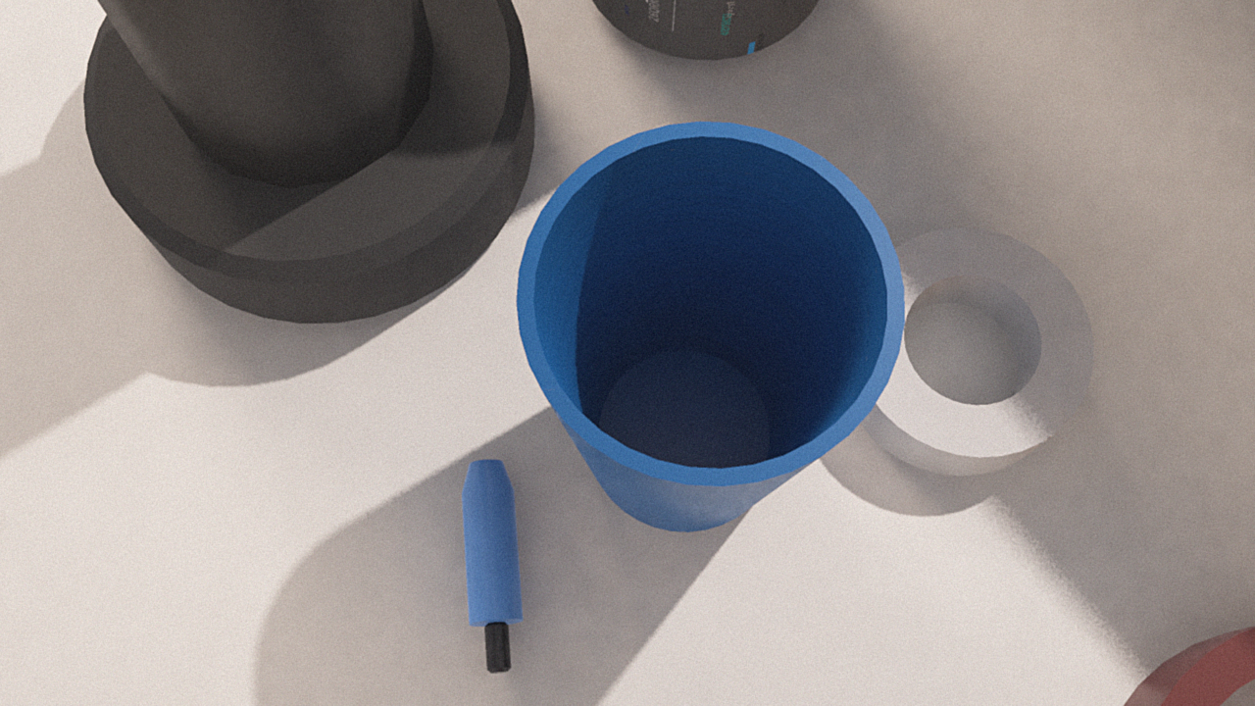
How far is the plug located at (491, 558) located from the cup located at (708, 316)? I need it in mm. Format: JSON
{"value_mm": 74}
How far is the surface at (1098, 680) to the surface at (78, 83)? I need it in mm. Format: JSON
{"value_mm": 294}
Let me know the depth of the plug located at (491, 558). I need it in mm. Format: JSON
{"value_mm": 295}
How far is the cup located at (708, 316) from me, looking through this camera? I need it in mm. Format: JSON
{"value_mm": 300}
